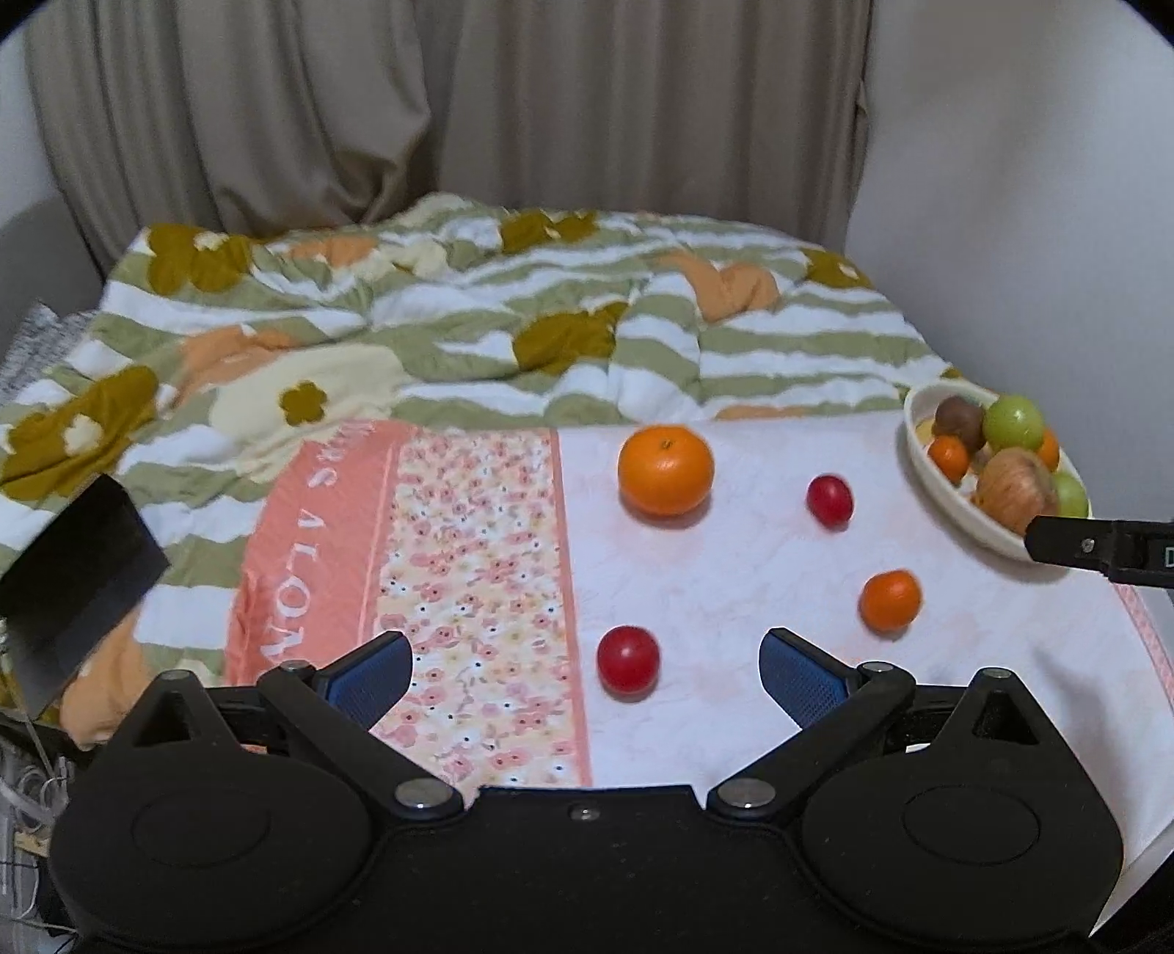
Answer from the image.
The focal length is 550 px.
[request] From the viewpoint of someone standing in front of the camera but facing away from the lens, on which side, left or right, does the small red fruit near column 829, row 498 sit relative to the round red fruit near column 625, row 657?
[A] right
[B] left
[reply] A
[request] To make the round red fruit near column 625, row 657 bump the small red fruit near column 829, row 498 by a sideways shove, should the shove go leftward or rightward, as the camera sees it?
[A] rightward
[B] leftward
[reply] A
